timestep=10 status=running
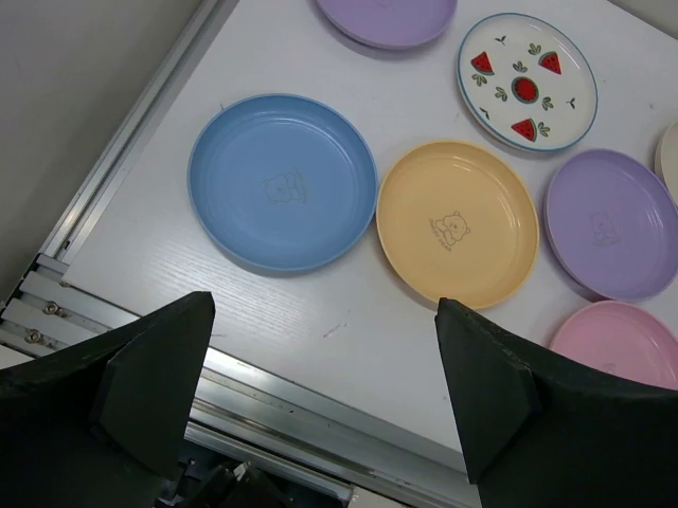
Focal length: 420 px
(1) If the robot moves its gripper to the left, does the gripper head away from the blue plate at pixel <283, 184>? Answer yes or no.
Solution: No.
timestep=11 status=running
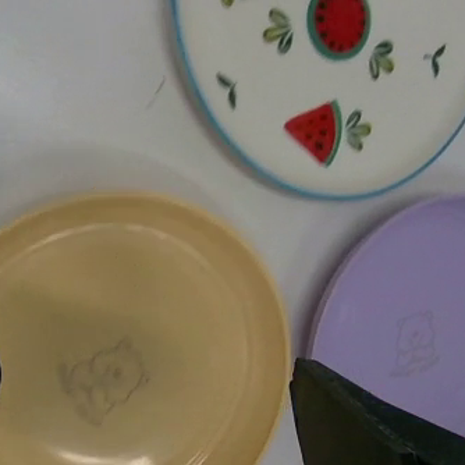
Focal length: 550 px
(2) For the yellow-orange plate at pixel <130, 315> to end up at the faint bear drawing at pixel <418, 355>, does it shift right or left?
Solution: right
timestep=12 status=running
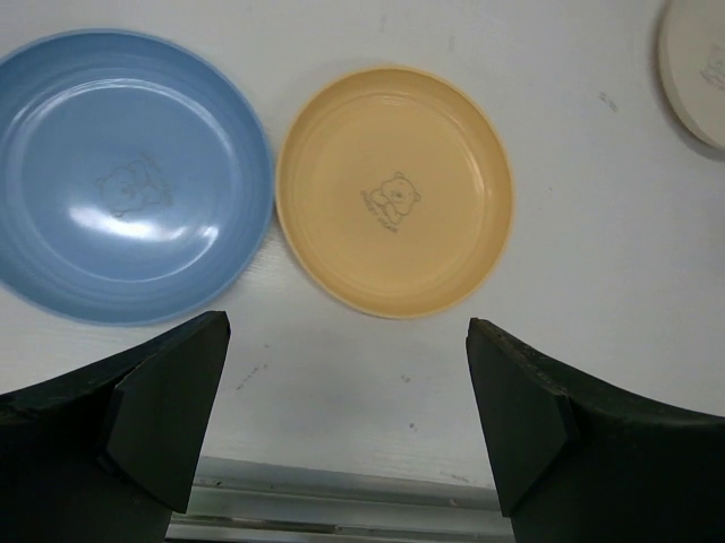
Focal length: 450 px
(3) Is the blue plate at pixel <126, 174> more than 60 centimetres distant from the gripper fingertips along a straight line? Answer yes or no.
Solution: No.
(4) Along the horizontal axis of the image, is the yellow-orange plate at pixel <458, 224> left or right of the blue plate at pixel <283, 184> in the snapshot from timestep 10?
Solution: right
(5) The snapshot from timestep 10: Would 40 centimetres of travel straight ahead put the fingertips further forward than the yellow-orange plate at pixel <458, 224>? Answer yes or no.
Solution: Yes.
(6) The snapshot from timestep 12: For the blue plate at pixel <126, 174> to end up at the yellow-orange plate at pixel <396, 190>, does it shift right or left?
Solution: right
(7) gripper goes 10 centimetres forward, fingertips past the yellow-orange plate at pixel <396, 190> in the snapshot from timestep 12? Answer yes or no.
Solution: No.
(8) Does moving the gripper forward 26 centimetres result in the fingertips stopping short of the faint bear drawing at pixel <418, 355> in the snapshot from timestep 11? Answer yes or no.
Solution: No.
